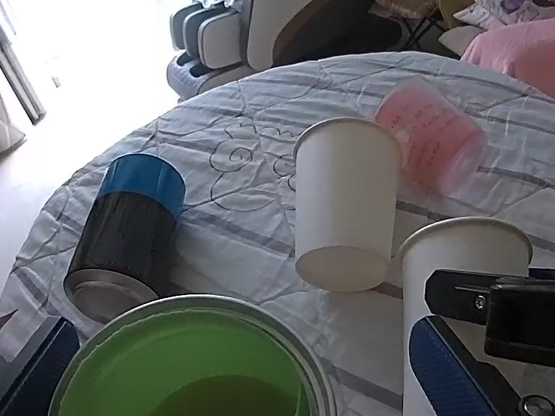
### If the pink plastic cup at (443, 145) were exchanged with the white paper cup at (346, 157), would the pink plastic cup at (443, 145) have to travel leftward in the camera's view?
yes

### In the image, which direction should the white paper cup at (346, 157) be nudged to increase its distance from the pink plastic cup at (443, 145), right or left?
left

